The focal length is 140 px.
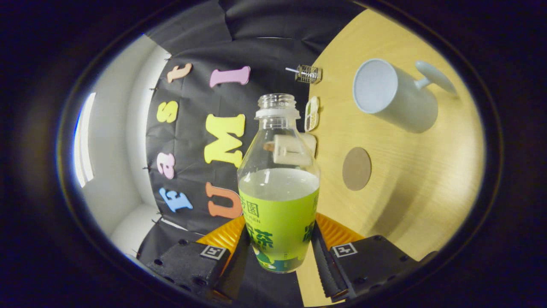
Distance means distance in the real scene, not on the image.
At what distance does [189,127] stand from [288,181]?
937 mm

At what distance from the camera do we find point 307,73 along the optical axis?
1.671ft

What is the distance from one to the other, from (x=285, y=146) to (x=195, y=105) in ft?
3.061

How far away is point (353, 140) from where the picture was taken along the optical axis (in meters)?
0.319

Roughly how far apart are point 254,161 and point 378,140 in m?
0.263

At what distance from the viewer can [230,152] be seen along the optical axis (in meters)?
0.804

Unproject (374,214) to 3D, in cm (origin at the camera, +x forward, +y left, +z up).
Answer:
(19.3, -18.7, -12.8)

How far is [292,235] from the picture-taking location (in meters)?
0.083

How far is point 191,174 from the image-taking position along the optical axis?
0.832 meters

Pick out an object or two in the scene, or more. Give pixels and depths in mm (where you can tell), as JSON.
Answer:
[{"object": "cup", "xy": [393, 96]}, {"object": "open bottle", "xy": [278, 184], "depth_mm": 80}, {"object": "coaster", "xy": [356, 168], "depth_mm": 290}]

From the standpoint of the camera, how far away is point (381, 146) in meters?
0.213

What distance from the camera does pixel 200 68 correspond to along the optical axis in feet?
2.167

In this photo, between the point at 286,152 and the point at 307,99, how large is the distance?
0.756 meters

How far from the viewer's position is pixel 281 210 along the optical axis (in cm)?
7.9

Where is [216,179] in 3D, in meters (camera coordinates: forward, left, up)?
(0.839, 0.405, -0.168)

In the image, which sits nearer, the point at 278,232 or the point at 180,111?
the point at 278,232

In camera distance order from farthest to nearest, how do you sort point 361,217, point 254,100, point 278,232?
point 254,100
point 361,217
point 278,232

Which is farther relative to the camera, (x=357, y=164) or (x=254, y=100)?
(x=254, y=100)
